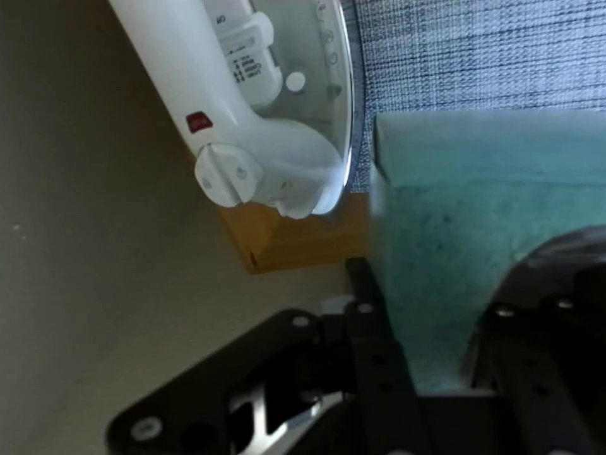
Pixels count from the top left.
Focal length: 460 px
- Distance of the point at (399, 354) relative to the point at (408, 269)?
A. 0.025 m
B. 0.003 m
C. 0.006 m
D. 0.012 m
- A. 0.025 m
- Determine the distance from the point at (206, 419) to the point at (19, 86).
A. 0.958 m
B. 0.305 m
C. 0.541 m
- C. 0.541 m
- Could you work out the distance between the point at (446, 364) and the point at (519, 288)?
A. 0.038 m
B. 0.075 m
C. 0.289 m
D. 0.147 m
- A. 0.038 m
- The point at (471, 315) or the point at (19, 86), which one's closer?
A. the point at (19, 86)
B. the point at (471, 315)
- B. the point at (471, 315)
